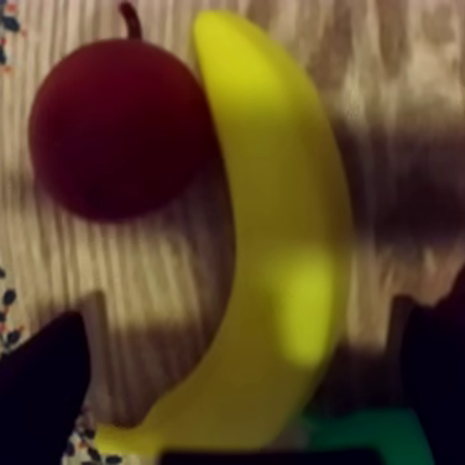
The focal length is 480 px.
Question: From this photo, how wide is the small red fruit seen at (116,129) (centimeters)? A rough figure will do. Tell me briefly.
Answer: Probably around 5 cm.

Question: Between the board seen at (419,88) and the small red fruit seen at (116,129), which is nearer the lens? Answer in a sentence.
Answer: The small red fruit is the nearer one.

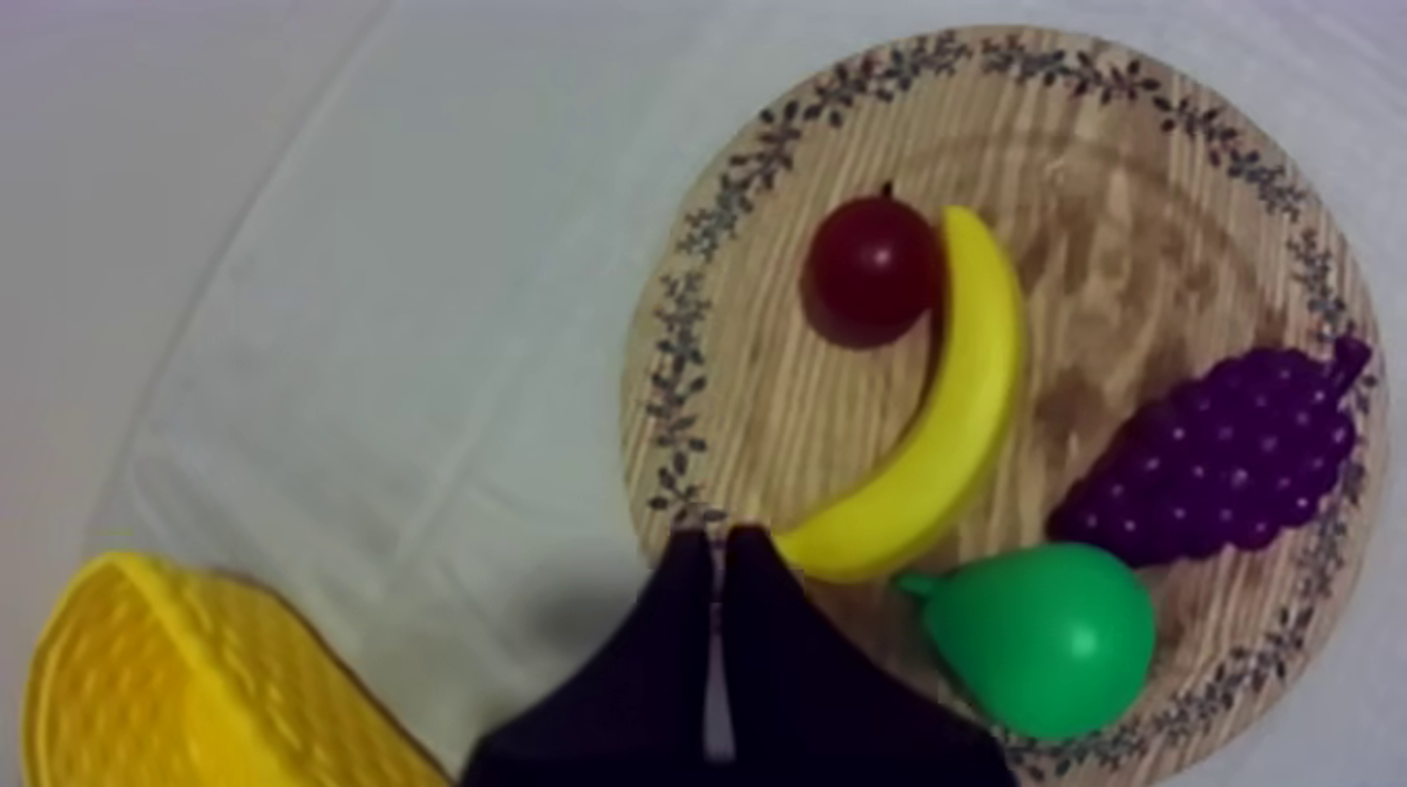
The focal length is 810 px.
Question: Between the nearby pear seen at (1035,641) and the small red fruit seen at (869,264), which is nearer the lens? Answer in a sentence.
Answer: The nearby pear is the nearer one.

